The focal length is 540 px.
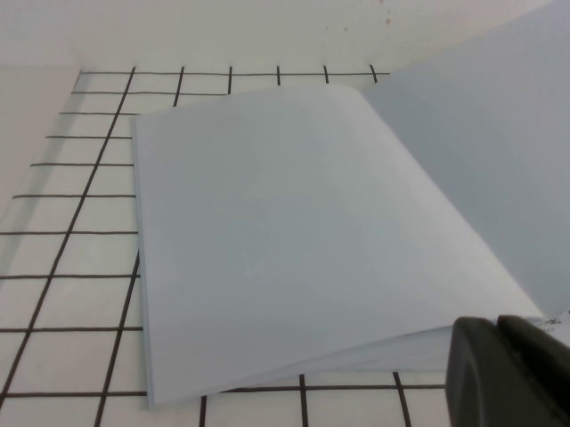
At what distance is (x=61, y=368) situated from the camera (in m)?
0.286

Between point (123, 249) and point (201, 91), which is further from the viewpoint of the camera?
point (201, 91)

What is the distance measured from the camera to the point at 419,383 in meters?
0.283

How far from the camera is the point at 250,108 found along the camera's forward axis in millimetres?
499

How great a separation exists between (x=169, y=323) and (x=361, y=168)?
20.0 cm

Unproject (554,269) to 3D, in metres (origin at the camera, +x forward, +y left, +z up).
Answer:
(0.339, -0.171, -0.031)

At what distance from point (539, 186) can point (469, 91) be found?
0.446 feet

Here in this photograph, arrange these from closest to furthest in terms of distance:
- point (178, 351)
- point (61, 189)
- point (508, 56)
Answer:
1. point (178, 351)
2. point (61, 189)
3. point (508, 56)

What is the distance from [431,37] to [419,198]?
0.798ft

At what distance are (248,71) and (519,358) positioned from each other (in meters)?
0.509

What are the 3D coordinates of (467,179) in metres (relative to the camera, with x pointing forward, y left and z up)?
(0.413, -0.142, 0.032)

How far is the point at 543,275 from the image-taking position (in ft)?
1.105

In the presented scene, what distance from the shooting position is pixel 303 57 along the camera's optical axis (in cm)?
56.5

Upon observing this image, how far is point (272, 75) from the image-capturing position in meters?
0.556

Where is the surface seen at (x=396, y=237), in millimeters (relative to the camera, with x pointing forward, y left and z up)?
(363, -78, -11)

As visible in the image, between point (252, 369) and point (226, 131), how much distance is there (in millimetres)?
244

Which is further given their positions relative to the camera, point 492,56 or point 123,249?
point 492,56

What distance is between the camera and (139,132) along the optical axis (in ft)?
1.525

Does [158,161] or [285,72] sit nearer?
[158,161]

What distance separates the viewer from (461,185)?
0.409m

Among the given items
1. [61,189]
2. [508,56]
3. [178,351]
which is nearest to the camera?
[178,351]

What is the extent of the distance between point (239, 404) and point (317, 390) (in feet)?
0.133

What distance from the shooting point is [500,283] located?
0.332 meters
